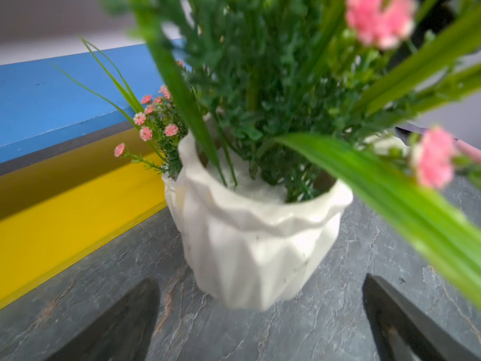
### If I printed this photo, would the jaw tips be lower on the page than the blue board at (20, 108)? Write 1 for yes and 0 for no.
1.

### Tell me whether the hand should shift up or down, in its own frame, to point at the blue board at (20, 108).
In the gripper's frame, pointing straight at the blue board at (20, 108) requires the gripper to move up.

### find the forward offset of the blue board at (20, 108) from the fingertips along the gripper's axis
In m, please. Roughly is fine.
Counting only the direction the gripper points, the blue board at (20, 108) is ahead of the jaw tips by 0.13 m.

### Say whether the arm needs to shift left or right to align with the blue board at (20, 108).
From the hand's current position, the blue board at (20, 108) is to the left.

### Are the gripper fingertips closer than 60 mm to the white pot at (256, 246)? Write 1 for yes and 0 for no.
1

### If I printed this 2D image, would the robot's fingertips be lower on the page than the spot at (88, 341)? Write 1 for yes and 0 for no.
0.

